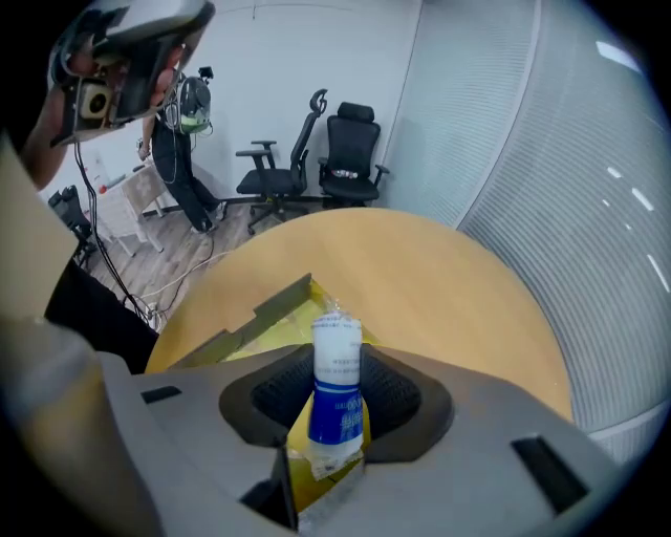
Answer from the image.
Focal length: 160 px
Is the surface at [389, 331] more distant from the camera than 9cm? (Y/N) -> Y
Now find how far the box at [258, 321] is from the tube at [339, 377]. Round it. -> 12cm
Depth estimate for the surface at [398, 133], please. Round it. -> 107cm
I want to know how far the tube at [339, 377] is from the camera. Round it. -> 9cm
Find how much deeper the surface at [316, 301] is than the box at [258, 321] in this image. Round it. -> 5cm
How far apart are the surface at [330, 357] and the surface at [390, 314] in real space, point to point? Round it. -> 17cm
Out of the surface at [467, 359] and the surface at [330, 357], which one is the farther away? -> The surface at [467, 359]
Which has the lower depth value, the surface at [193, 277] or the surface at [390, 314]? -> The surface at [390, 314]
